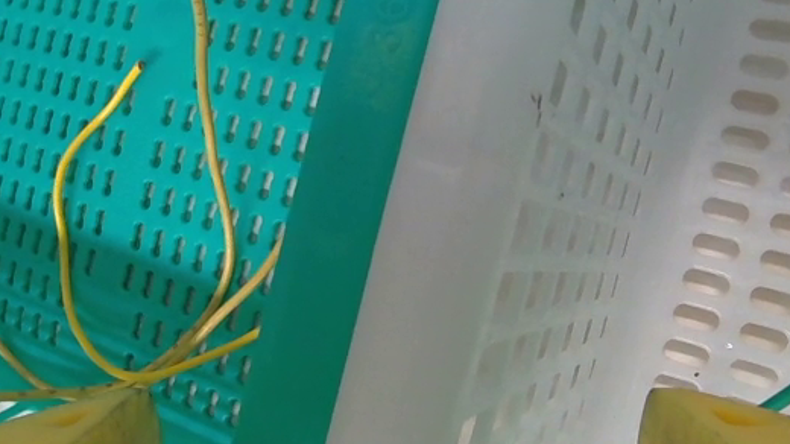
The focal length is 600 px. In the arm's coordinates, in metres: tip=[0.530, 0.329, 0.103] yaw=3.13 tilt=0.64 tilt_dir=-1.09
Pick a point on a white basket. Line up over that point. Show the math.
White basket: pixel (634, 207)
Where the gripper would land: (400, 417)
Gap right in the picture ≈ 0.039 m
Gap up in the picture ≈ 0.035 m
Picture right, in the arm's axes = (cos(yaw), sin(yaw)) = (cos(3.13), sin(3.13)) = (-1.000, 0.012)
Picture up, in the arm's axes = (-sin(yaw), cos(yaw)) = (-0.012, -1.000)
Move = gap right * picture right + gap up * picture up = 0.039 * (-1.000, 0.012) + 0.035 * (-0.012, -1.000) = (-0.039, -0.035) m
Target = tip + move = (0.530, 0.329) + (-0.039, -0.035) = (0.491, 0.294) m
Distance to move = sqrt((-0.039)^2 + (-0.035)^2) = 0.052 m
Lined up before moving (within 0.02 m)? 0.052 >= 0.02, so no
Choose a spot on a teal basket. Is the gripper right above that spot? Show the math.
Teal basket: pixel (20, 57)
Where the gripper would land: (400, 417)
Gap right in the picture ≈ -0.184 m
Gap up in the picture ≈ 0.104 m
Picture right, in the arm's axes = (cos(yaw), sin(yaw)) = (cos(3.13), sin(3.13)) = (-1.000, 0.012)
Picture up, in the arm's axes = (-sin(yaw), cos(yaw)) = (-0.012, -1.000)
Move = gap right * picture right + gap up * picture up = -0.184 * (-1.000, 0.012) + 0.104 * (-0.012, -1.000) = (0.183, -0.106) m
Target = tip + move = (0.530, 0.329) + (0.183, -0.106) = (0.713, 0.223) m
Distance to move = sqrt(0.183^2 + (-0.106)^2) = 0.211 m
Lined up (within 0.02 m)? 0.211 >= 0.02, so no
